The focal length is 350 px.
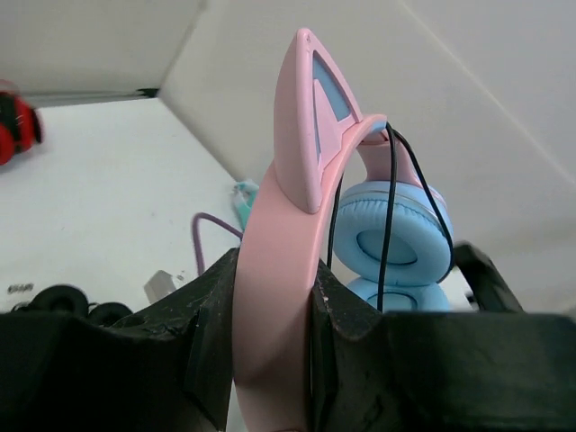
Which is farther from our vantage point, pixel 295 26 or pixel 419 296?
pixel 295 26

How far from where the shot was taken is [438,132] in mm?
701

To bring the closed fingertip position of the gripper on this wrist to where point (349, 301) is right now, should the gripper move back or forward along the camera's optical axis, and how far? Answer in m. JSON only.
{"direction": "back", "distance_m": 0.058}

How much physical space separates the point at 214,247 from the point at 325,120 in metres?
0.66

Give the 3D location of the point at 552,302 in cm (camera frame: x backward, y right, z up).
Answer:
(-71.6, 54.1, -17.2)

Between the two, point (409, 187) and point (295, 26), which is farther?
point (295, 26)

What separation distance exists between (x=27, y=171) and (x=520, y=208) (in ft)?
2.94

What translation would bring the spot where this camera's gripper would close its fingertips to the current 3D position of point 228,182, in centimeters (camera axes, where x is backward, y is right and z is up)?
(-76.8, -14.9, 11.2)

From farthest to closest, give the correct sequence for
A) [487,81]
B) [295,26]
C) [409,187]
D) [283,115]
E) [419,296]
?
[295,26], [487,81], [419,296], [409,187], [283,115]

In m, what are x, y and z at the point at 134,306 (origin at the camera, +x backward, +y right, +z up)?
(-0.558, -0.244, -0.139)

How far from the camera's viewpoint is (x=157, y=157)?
80.4 cm

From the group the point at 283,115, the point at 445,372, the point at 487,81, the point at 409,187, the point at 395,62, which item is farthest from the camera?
the point at 395,62

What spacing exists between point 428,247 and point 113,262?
20.70 inches

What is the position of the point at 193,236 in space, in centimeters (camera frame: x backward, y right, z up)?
(-72.8, -19.3, -3.5)

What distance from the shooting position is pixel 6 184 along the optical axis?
546 millimetres

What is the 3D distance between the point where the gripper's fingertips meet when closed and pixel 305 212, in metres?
0.04

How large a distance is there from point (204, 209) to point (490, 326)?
2.597 ft

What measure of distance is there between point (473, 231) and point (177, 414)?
80.3cm

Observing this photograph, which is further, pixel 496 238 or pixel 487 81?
pixel 496 238

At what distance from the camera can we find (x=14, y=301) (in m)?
0.46

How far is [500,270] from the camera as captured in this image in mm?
738

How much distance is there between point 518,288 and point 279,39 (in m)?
0.74

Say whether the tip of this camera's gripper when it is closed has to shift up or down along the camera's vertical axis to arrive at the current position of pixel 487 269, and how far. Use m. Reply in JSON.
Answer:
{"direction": "down", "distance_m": 0.046}

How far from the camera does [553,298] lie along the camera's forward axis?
2.338 feet

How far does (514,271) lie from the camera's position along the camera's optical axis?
727mm

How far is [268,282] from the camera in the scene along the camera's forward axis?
0.11 m

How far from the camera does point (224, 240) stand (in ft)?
2.56
